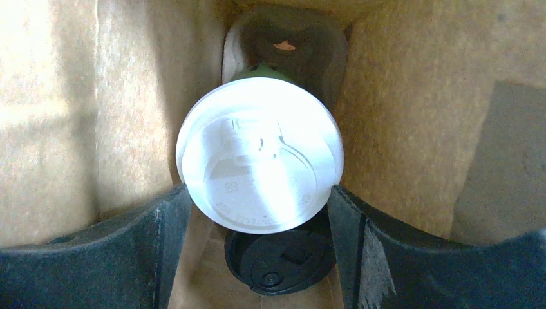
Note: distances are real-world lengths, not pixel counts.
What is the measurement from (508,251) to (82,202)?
111 mm

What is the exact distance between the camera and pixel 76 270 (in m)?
0.060

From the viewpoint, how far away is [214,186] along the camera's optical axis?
0.461 ft

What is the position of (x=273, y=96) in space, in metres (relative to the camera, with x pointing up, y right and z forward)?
(0.026, 0.000, 0.119)

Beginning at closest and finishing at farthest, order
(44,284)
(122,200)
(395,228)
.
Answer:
(44,284), (395,228), (122,200)

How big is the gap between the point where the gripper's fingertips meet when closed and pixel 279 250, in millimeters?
43

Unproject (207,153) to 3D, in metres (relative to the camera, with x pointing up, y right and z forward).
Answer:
(0.002, -0.031, 0.131)

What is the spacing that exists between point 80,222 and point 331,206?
103 millimetres

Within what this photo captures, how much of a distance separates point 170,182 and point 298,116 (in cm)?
7.5

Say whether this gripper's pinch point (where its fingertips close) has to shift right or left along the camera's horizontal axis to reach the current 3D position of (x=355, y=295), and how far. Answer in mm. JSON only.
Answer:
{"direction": "right", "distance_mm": 38}

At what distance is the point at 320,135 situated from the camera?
12.6 centimetres

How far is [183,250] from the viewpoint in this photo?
16.9 cm

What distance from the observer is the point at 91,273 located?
6.5 cm

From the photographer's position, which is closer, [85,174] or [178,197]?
[85,174]

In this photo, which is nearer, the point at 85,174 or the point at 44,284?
the point at 44,284

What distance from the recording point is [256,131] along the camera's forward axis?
12.3 cm

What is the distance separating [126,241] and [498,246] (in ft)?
0.286

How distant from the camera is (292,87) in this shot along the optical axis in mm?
119

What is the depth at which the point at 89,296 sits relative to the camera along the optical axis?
6.5 cm

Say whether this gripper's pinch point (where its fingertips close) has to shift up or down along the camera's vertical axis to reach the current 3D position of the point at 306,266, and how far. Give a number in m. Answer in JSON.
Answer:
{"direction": "down", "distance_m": 0.051}

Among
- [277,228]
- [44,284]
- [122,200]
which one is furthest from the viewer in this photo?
[277,228]

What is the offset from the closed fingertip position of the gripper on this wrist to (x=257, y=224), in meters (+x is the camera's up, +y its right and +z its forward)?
(-0.019, -0.001, 0.001)

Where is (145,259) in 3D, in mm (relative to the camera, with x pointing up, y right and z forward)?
(-34, -43, 93)

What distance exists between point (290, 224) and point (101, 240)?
0.095 meters

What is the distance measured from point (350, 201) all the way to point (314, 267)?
8.0 cm

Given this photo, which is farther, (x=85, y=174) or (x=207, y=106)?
(x=207, y=106)

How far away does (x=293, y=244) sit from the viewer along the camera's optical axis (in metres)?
0.166
